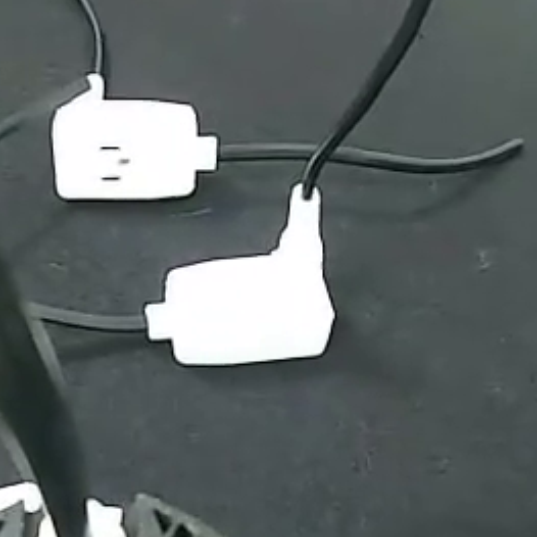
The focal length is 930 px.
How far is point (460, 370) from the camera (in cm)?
29.3
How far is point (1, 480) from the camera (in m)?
0.268
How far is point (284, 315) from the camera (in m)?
0.281
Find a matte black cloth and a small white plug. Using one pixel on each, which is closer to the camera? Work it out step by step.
Matte black cloth: at (533, 472), depth: about 27.3 cm
Small white plug: at (121, 150), depth: about 31.5 cm
Compare the depths: 27.3 < 31.5
Closer: matte black cloth
